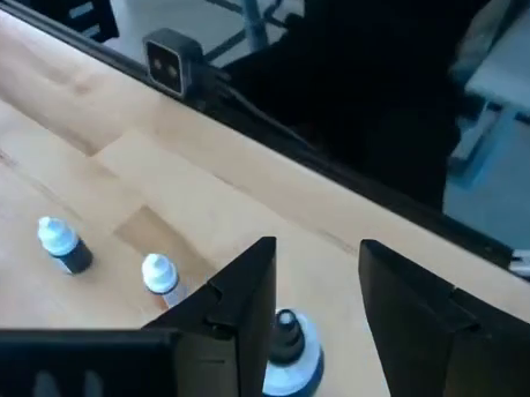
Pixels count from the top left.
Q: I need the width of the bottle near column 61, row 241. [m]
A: approx. 0.019 m
